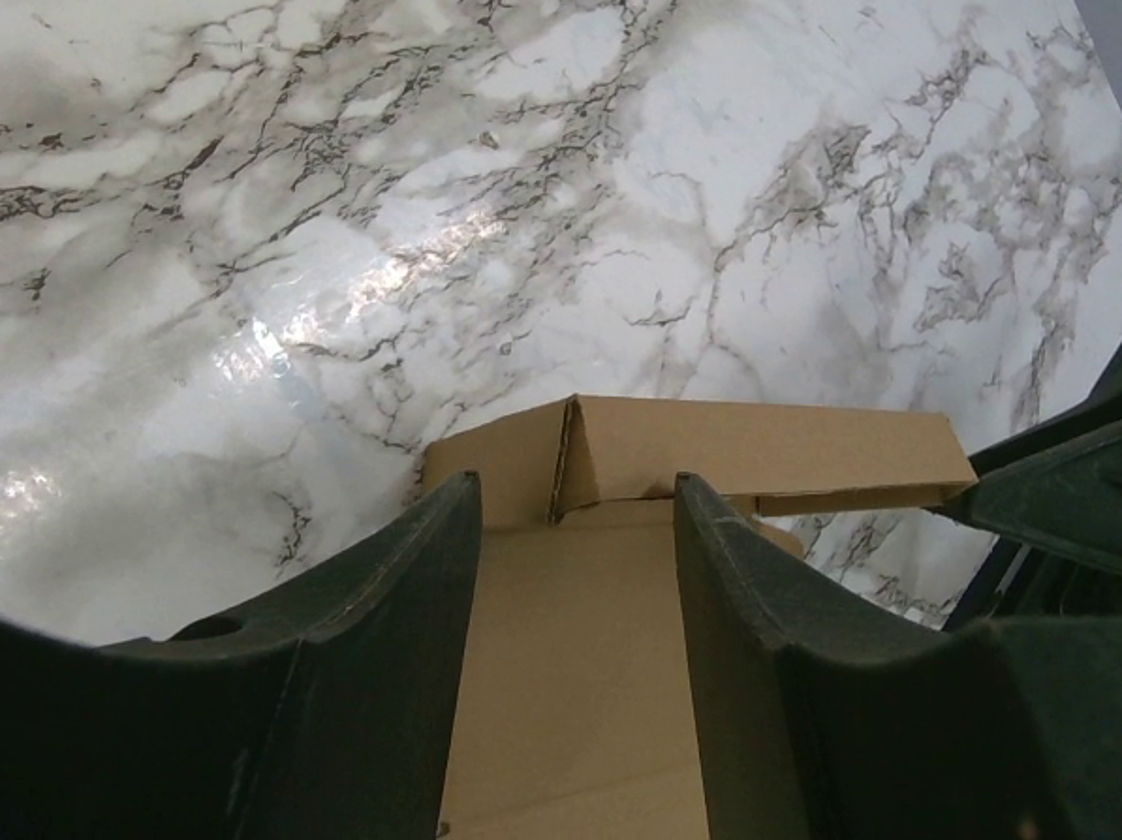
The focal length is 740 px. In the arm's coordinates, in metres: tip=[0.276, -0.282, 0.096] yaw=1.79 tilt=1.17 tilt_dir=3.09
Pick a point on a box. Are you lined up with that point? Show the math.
Box: at (574, 745)
Spot straight below the gripper: (574, 490)
Gap right in the image: about 0.045 m
Gap up in the image: about -0.068 m
Image right, in the arm's axes = (cos(yaw), sin(yaw)) = (cos(1.79), sin(1.79)) = (-0.217, 0.976)
Image up, in the arm's axes = (-sin(yaw), cos(yaw)) = (-0.976, -0.217)
Move = gap right * image right + gap up * image up = 0.045 * (-0.217, 0.976) + (-0.068) * (-0.976, -0.217) = (0.057, 0.059) m
New position = tip + move = (0.276, -0.282) + (0.057, 0.059) = (0.333, -0.223) m
Distance to move = sqrt(0.057^2 + 0.059^2) = 0.082 m
Lined up (within 0.02 m)? 0.082 >= 0.02, so no
